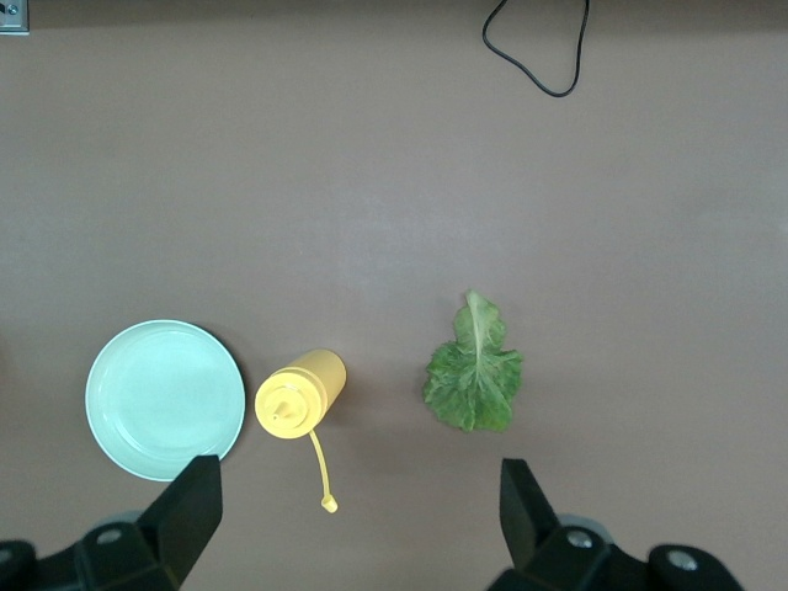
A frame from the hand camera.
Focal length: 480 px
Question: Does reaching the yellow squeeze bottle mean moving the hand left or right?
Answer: Left.

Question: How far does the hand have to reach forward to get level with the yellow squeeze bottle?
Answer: I'd say 257 mm.

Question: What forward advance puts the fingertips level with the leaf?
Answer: Around 403 mm to go.

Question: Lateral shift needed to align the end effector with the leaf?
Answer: About 105 mm right, I think.

